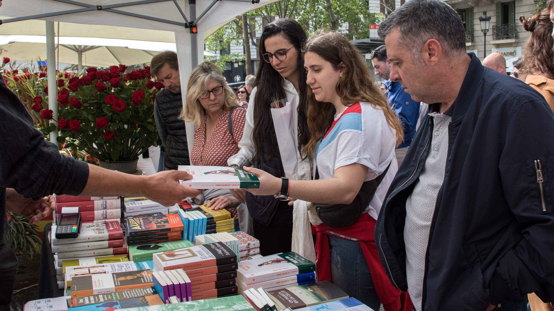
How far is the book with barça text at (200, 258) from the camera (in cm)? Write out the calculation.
Endpoints: (154, 265), (234, 252)
Physical span ≈ 37.6 cm
Apparent span = √((234 − 154)² + (265 − 252)²) = 81 px
Focal length ≈ 470 px
Distance = focal length × physical span / apparent span = 470 × 37.6 / 81 = 218.2 cm
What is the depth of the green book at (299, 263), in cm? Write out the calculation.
Endpoints: (279, 253), (312, 271)
Physical span ≈ 18.0 cm
Apparent span = √((312 − 279)² + (271 − 253)²) = 38 px
Distance = focal length × physical span / apparent span = 470 × 18.0 / 38 = 222.6 cm
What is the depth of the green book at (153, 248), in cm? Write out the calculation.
Endpoints: (128, 252), (192, 245)
Physical span ≈ 35.4 cm
Apparent span = √((192 − 128)² + (252 − 245)²) = 64 px
Distance = focal length × physical span / apparent span = 470 × 35.4 / 64 = 260.0 cm
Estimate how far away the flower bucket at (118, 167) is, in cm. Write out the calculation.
Endpoints: (98, 164), (137, 163)
Physical span ≈ 34.2 cm
Apparent span = √((137 − 98)² + (164 − 163)²) = 39 px
Distance = focal length × physical span / apparent span = 470 × 34.2 / 39 = 412.2 cm
